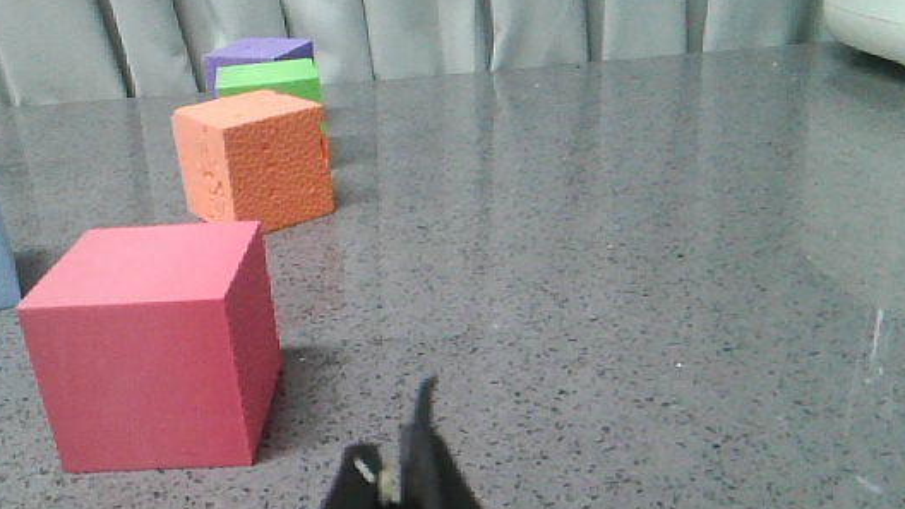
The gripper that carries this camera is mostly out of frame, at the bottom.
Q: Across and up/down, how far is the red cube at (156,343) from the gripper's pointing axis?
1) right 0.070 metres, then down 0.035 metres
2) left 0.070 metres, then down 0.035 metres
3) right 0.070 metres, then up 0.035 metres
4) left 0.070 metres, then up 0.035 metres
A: 2
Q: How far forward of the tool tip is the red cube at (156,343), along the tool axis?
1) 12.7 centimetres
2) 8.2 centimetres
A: 1
